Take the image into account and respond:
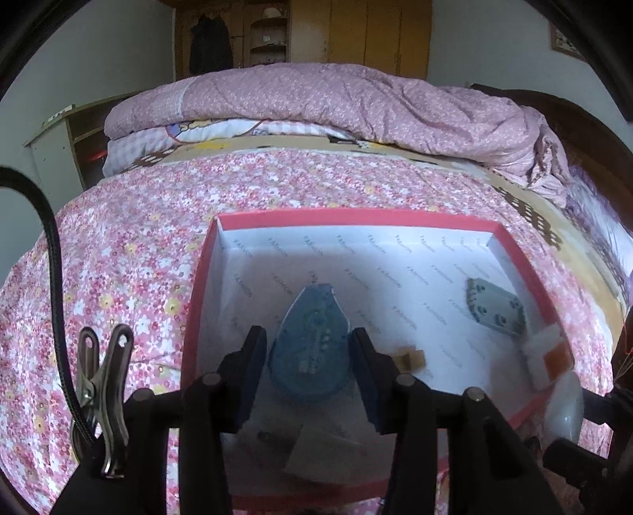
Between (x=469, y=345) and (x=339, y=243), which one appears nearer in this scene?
(x=469, y=345)

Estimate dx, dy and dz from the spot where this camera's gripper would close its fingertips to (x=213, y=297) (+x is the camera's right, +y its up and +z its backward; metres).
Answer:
(-0.059, 0.018, -0.017)

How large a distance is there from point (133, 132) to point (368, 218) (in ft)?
2.367

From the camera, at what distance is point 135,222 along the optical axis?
0.215 m

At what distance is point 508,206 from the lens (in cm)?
33.5

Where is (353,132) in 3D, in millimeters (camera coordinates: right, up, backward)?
(125, 363, -557)

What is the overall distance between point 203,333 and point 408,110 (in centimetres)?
70.8

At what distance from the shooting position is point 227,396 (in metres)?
0.072

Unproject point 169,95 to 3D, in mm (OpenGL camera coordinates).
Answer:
(-368, 471, -447)

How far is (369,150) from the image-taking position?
52.2 centimetres

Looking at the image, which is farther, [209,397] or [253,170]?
[253,170]

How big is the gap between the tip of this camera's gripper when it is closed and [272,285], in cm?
4.8

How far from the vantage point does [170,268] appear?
6.71 inches

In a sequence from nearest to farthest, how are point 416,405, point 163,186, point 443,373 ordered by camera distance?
point 416,405 → point 443,373 → point 163,186

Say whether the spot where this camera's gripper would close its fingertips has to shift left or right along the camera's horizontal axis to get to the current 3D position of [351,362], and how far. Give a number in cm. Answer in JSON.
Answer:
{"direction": "right", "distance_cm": 2.2}

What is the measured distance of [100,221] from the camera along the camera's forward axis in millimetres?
219

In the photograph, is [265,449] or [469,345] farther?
[469,345]

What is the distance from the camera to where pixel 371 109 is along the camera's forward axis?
1.713ft

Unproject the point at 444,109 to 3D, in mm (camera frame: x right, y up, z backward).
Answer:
(382, 445, -476)

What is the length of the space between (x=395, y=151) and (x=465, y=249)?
1.454ft

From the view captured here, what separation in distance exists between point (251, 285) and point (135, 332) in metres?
0.092

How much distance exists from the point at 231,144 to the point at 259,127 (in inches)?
3.79

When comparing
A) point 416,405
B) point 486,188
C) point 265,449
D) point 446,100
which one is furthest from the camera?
point 446,100

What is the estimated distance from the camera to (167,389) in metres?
0.114

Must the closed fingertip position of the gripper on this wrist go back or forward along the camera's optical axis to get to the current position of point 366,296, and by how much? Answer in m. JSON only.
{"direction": "forward", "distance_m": 0.033}

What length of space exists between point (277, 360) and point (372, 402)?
5.0 cm

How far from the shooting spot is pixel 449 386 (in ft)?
0.405
